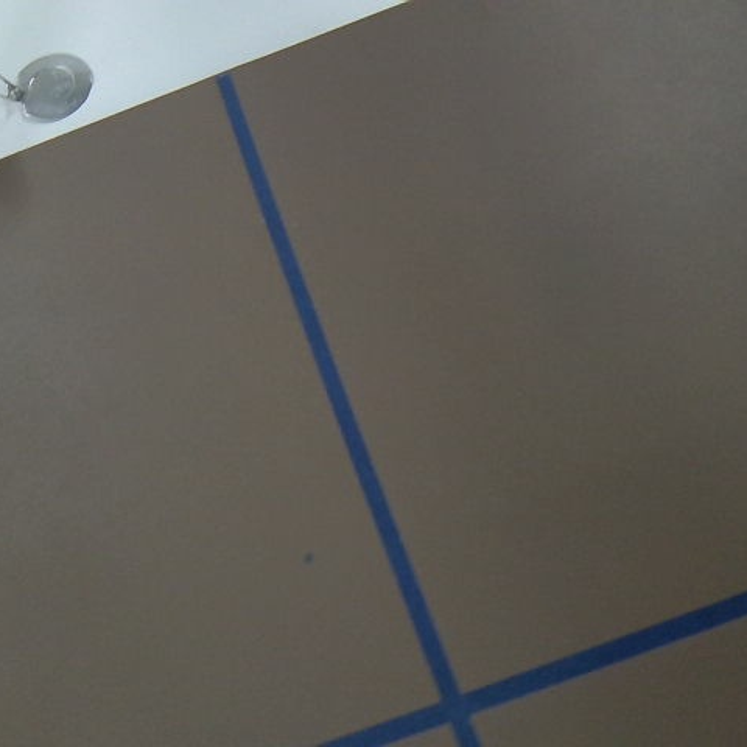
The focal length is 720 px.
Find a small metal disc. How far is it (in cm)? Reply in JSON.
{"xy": [55, 87], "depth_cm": 58.3}
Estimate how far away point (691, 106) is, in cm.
41.6
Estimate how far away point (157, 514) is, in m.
0.392
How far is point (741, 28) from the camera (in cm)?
42.6
